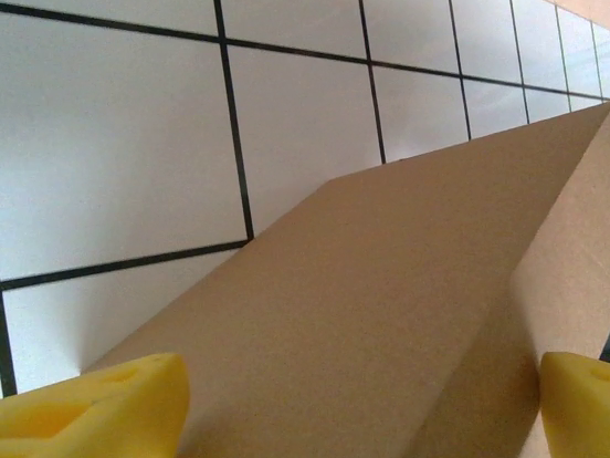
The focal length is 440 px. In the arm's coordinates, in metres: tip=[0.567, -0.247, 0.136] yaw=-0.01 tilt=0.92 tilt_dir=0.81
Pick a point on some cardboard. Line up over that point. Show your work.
Cardboard: pixel (369, 340)
Where the gripper would land: (358, 374)
Gap right in the image ~ 0.002 m
Gap up in the image ~ 0.007 m
Image right, in the arm's axes = (cos(yaw), sin(yaw)) = (cos(-0.01), sin(-0.01)) = (1.000, -0.010)
Image up, in the arm's axes = (-sin(yaw), cos(yaw)) = (0.010, 1.000)
Move = gap right * image right + gap up * image up = 0.002 * (1.000, -0.010) + 0.007 * (0.010, 1.000) = (0.002, 0.007) m
Target = tip + move = (0.567, -0.247) + (0.002, 0.007) = (0.569, -0.240) m
Length of the move = sqrt(0.002**2 + 0.007**2) = 0.007 m
Lined up already (within 0.02 m)? 0.007 < 0.02, so yes
